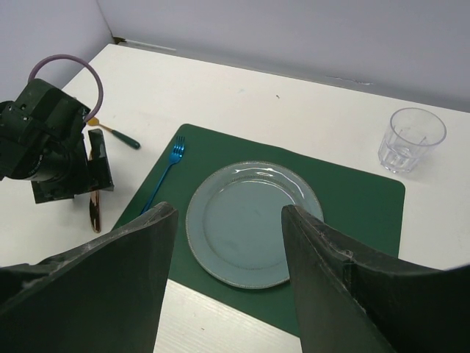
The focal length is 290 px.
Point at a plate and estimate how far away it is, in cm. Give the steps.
Position in the image: (233, 231)
Edge pixels: (217, 278), (281, 166)
Size in pixels = √((281 - 217)² + (278 - 166)²) = 129 px
Actual size ≈ 21.9 cm
Depth = focal length × actual size / size in pixels = 290 × 21.9 / 129 = 49.2 cm
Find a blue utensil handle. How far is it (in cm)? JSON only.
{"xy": [154, 193], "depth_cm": 52.9}
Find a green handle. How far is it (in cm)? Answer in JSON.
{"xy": [129, 141], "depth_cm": 60.0}
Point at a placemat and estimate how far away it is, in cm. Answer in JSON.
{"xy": [361, 202], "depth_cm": 48.8}
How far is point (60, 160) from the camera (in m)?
0.388
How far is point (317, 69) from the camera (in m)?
0.683
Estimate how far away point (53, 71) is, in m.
0.722
